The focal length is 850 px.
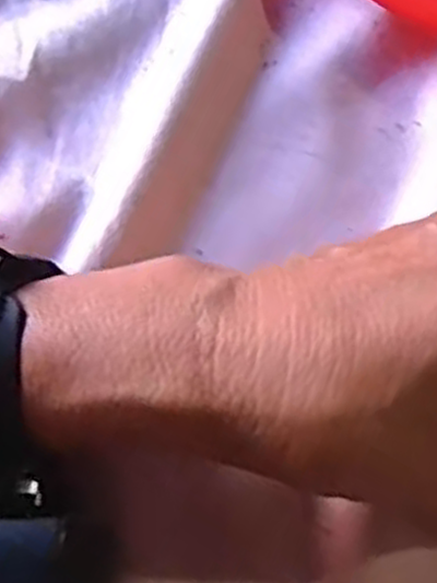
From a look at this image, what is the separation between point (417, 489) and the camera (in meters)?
0.20

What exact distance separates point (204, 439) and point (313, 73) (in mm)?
148

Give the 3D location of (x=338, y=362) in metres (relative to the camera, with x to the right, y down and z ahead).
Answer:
(0.027, 0.016, 0.194)

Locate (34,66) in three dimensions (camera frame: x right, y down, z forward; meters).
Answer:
(-0.064, -0.079, 0.294)

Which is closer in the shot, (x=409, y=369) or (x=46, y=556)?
(x=409, y=369)

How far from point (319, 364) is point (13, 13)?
0.620 feet

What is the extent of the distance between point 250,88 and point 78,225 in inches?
3.03

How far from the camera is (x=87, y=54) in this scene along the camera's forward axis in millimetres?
297

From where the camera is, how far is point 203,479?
0.858 feet

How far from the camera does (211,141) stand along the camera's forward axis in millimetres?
289

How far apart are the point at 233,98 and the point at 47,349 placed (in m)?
0.13

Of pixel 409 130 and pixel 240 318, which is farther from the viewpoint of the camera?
pixel 409 130

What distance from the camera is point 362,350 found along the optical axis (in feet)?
0.64

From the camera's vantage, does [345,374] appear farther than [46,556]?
No

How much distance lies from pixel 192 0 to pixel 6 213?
102 mm

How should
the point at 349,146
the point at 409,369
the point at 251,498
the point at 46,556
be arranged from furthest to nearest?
the point at 349,146
the point at 251,498
the point at 46,556
the point at 409,369

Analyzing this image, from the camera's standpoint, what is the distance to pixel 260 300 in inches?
8.22

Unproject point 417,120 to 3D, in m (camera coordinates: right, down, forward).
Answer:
(0.069, -0.059, 0.288)

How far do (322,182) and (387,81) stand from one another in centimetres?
4.6

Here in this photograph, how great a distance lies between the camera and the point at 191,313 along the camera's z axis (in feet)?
0.68

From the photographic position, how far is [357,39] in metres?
0.29

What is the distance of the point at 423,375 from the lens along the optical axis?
0.19 meters

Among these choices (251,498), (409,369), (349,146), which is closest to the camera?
(409,369)
